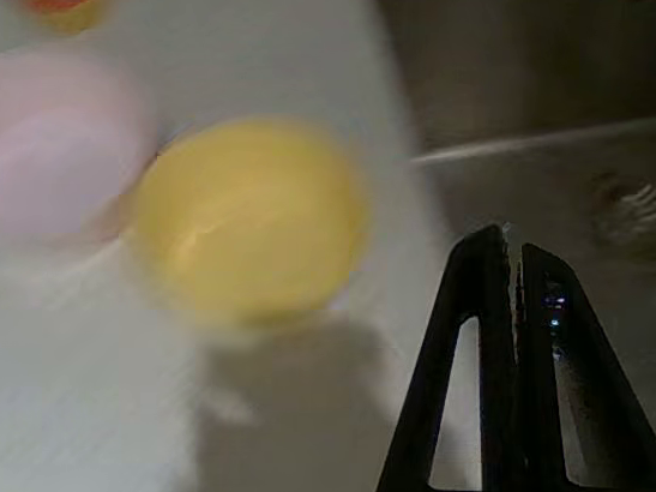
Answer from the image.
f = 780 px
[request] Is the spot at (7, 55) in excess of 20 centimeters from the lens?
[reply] Yes.
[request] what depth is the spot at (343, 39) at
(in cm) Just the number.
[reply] 54.8
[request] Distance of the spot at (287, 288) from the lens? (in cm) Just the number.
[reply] 44.7
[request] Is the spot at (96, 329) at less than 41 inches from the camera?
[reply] Yes.
